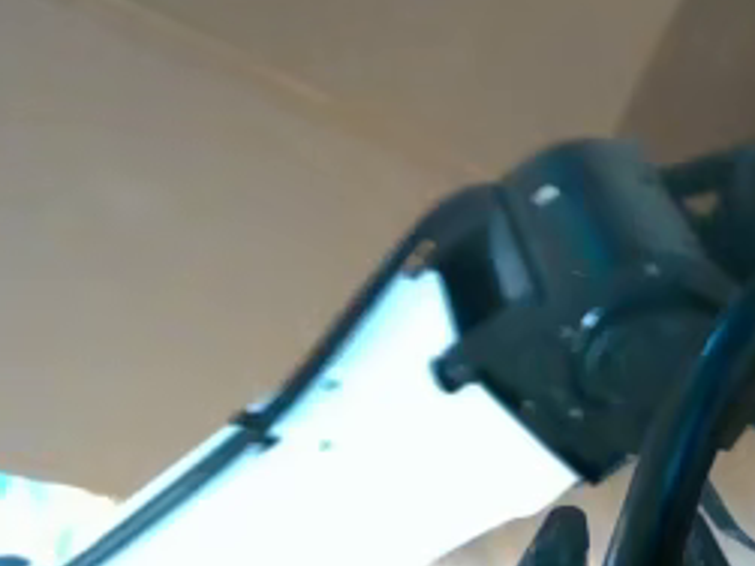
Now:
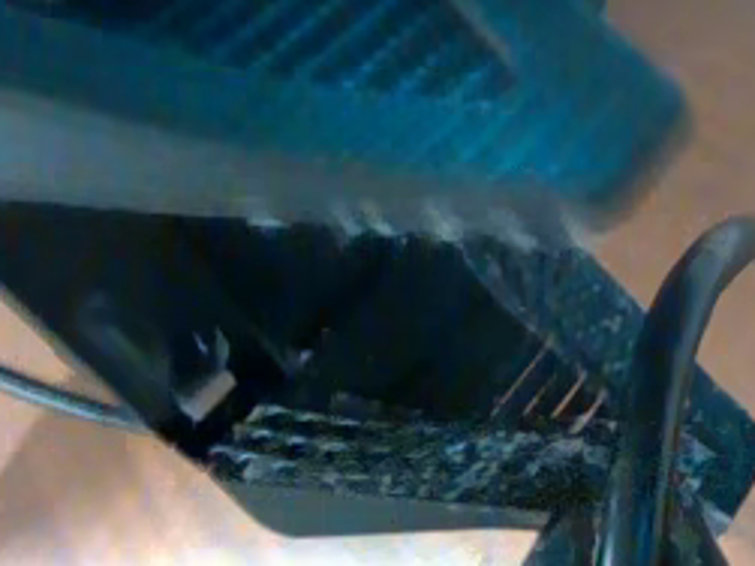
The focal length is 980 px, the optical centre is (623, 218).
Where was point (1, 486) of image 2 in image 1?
hidden
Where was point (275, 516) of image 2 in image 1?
moved
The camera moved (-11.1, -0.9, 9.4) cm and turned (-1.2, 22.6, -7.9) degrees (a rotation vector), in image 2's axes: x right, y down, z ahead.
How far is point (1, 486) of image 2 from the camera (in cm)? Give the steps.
Match in image 1: hidden, so can't triangulate
Depth: about 74.9 cm
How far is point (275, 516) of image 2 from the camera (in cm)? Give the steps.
Match in image 1: it moved, so can't triangulate
Depth: about 14.4 cm
